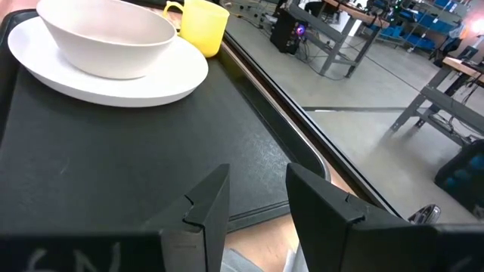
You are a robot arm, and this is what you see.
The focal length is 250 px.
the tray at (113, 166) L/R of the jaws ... left
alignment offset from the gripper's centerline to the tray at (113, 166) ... left by 13.6 cm / down by 5.7 cm
